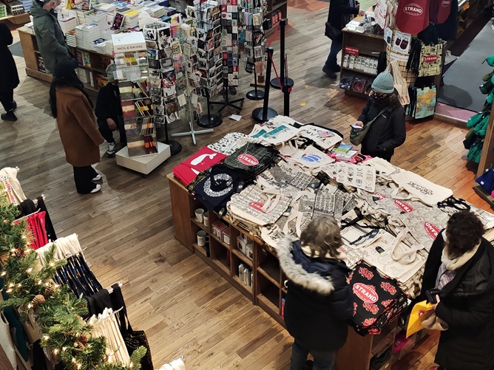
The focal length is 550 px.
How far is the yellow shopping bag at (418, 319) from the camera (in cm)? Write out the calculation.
Edges: (427, 301), (406, 337)
True span ≈ 26.7 cm
Span in the image = √((427 - 406)² + (337 - 301)²) = 42 px
Depth = focal length × true span / span in the image = 550 × 26.7 / 42 = 349.6 cm
